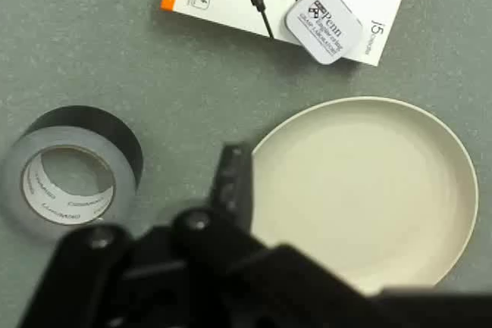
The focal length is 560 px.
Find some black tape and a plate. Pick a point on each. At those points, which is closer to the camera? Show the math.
Black tape: at (106, 129), depth ~ 48.8 cm
Plate: at (362, 191), depth ~ 58.6 cm
Comparison: 48.8 < 58.6
Answer: black tape
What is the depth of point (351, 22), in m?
0.46
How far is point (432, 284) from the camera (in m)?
0.60
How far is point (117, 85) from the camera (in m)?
0.52
